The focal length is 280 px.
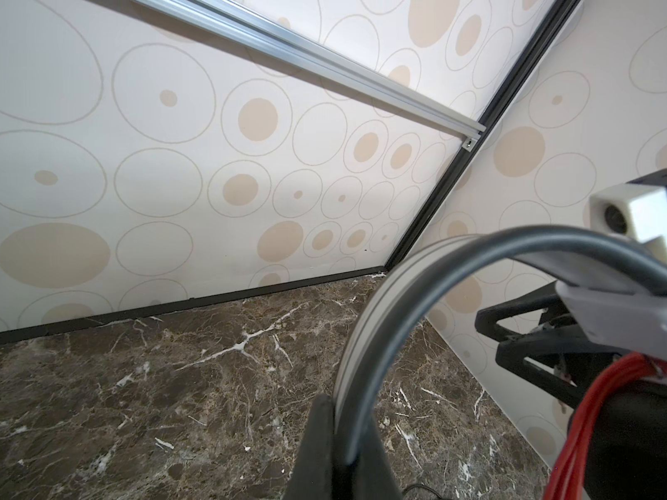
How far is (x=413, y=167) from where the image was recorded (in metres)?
0.666

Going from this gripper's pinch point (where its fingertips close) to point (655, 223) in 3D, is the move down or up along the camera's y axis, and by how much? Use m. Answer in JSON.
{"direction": "up", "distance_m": 0.065}

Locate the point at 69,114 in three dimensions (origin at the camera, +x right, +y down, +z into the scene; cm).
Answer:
(-27.3, -13.1, 29.6)

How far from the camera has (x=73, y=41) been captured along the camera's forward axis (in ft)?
0.868

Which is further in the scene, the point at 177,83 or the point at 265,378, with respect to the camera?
the point at 265,378

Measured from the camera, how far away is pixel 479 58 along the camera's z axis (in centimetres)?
54.4

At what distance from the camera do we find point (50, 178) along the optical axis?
323mm

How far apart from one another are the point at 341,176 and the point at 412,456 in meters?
0.489

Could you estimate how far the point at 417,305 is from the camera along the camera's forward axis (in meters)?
0.070

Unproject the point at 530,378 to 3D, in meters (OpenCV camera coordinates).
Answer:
(0.130, 0.079, 0.182)

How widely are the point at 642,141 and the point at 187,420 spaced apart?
86.1 cm

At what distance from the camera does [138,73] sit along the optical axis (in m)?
0.303

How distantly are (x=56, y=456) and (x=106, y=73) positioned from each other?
1.275 feet

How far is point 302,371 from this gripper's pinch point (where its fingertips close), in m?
0.444

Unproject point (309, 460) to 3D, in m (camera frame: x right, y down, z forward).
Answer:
(-0.005, 0.045, 0.065)

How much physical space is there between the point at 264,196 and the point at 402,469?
1.584 feet

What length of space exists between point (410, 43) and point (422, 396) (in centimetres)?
60.6

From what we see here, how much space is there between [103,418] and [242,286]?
0.295 meters

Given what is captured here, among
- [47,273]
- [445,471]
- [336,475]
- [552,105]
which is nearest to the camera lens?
[336,475]

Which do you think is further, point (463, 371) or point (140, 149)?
point (463, 371)

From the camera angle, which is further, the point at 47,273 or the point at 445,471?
the point at 445,471

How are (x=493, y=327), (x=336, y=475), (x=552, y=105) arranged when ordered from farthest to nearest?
1. (x=552, y=105)
2. (x=493, y=327)
3. (x=336, y=475)

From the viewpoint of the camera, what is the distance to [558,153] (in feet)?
1.914

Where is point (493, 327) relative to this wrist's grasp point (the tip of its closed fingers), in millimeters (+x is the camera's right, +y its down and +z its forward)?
(124, 6, 123)

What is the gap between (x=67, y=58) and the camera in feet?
0.884

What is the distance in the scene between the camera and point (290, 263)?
0.655 m

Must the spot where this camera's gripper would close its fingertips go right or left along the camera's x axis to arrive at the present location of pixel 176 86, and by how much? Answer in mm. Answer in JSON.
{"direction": "left", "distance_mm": 182}
